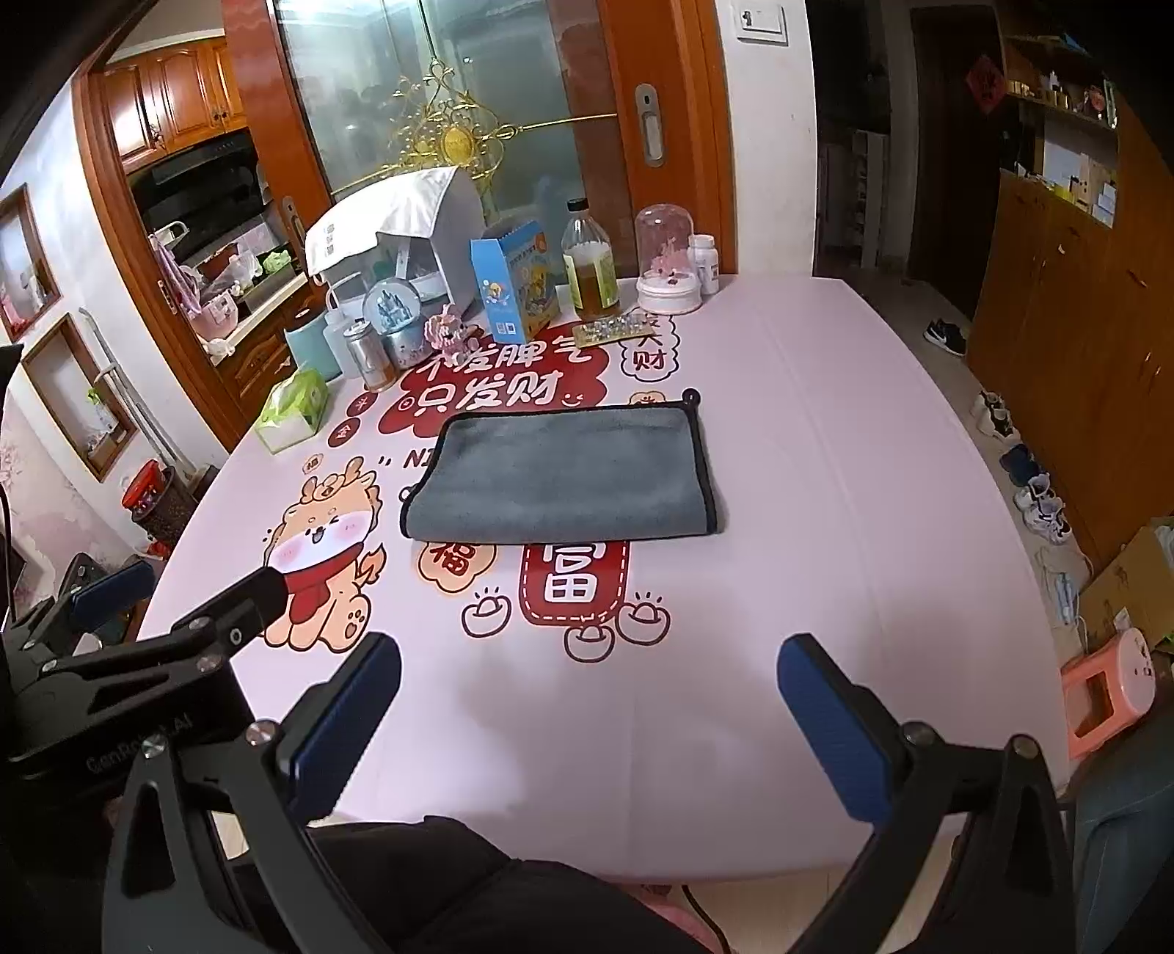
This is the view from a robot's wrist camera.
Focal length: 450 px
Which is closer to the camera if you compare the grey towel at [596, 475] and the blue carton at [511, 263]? The grey towel.
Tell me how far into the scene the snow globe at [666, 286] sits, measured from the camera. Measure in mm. It's 635 millimetres away.
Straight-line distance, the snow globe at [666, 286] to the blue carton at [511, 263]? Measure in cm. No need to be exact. It comes to 24 centimetres.
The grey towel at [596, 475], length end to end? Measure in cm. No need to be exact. Around 30 centimetres long.
